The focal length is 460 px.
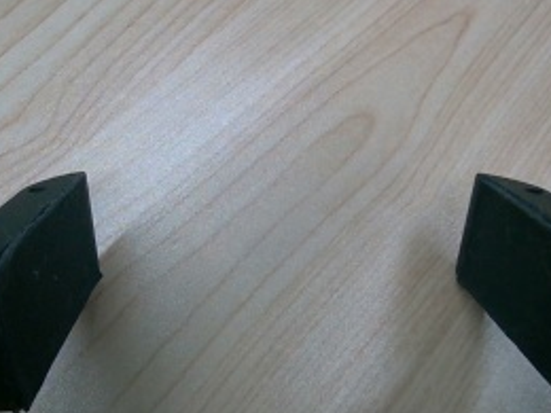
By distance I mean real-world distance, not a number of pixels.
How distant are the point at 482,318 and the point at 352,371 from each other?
0.099 feet

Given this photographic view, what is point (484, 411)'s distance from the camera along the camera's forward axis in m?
0.09

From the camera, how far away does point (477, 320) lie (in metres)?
0.10

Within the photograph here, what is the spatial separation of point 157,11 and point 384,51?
0.06 meters

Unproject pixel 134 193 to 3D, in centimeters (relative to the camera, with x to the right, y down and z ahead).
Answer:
(-3.3, -0.3, 10.5)

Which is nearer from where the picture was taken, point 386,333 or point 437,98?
point 386,333

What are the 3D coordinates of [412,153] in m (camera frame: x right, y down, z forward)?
(0.033, -0.013, 0.114)

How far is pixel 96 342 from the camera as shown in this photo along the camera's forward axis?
90 mm

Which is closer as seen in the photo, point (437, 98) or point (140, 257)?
point (140, 257)

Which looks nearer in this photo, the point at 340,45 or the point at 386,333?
the point at 386,333

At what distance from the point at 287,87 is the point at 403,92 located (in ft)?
0.10

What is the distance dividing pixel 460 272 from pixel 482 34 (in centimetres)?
7.3

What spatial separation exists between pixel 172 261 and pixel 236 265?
14 mm

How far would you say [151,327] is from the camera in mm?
92

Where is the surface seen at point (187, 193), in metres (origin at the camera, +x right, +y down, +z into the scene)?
(-0.021, -0.003, 0.106)

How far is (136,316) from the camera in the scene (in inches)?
3.67

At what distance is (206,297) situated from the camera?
0.315 ft

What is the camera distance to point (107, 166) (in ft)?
0.35

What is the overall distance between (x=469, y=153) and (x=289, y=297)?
2.28 inches

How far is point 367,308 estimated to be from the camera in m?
0.10

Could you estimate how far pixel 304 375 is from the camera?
91mm
